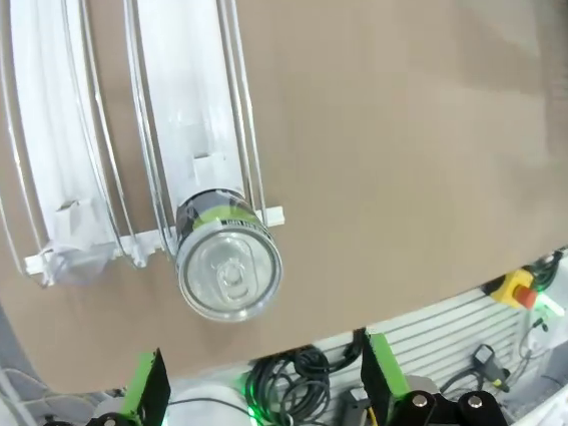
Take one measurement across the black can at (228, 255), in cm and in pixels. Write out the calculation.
True size: about 5.3 cm
Opposite edges: (175, 255), (278, 255)
Size in the image = 278 - 175 = 103 px
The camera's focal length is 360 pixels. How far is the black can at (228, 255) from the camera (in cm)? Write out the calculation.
Distance from the camera = focal length * true size / size in the image = 360 * 5.3 / 103 = 18.5 cm
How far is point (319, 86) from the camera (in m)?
0.30
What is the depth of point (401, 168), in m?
0.34
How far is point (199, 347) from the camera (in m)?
0.38
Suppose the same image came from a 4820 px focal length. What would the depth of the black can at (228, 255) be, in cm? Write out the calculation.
Distance from the camera = focal length * true size / size in the image = 4820 * 5.3 / 103 = 248.0 cm
